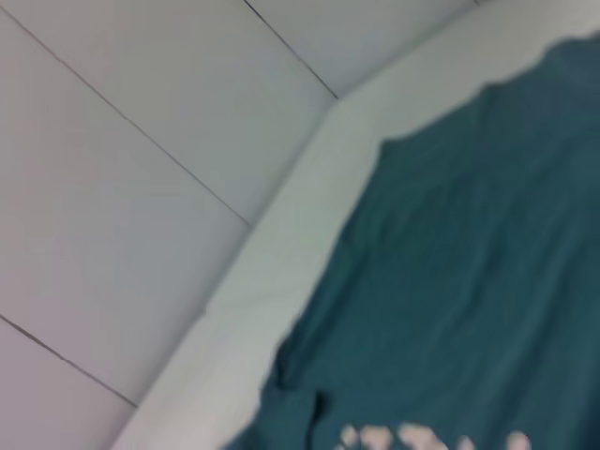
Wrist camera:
> How far into the scene is the spot at pixel (337,281), counting from the camera?
63.2 cm
> I'm wondering how far the spot at pixel (292,382) is from the spot at pixel (15,419).
50.6 cm
> Pick the nearer of the spot at pixel (292,382) and the spot at pixel (15,419).
The spot at pixel (292,382)
> Let me know how far beyond the spot at pixel (472,120) the spot at pixel (209,225) sits along the viewing direction.
39.3 cm
> Identify the one closer to the camera: the spot at pixel (149,98) or the spot at pixel (230,421).
The spot at pixel (230,421)
